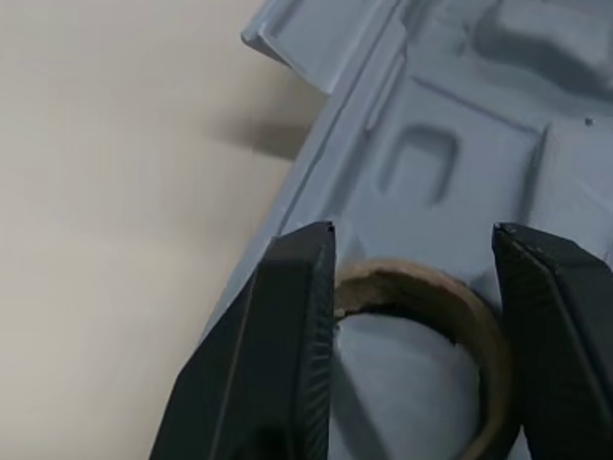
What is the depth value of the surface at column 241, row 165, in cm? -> Approx. 13.3 cm.
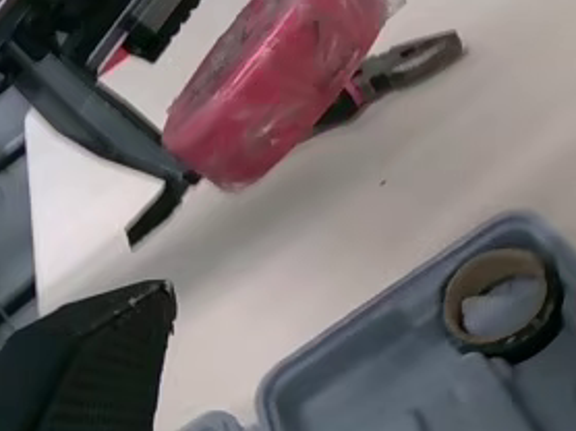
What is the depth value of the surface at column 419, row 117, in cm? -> Approx. 39.2 cm.
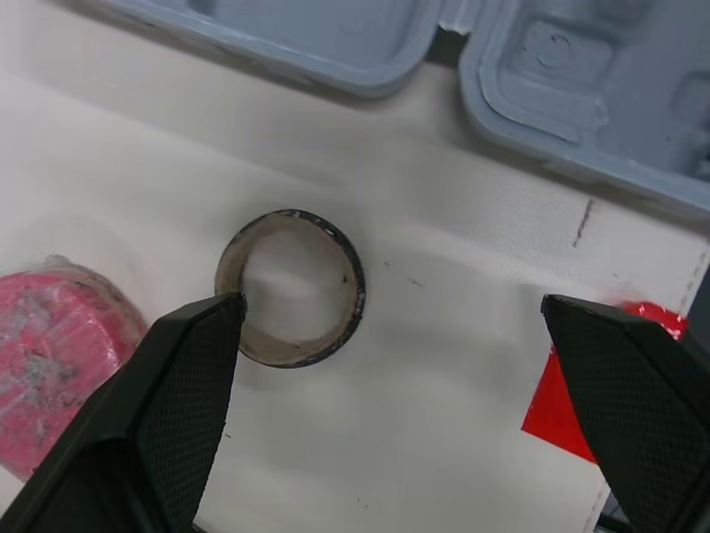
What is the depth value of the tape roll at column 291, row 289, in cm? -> Approx. 11.7 cm.
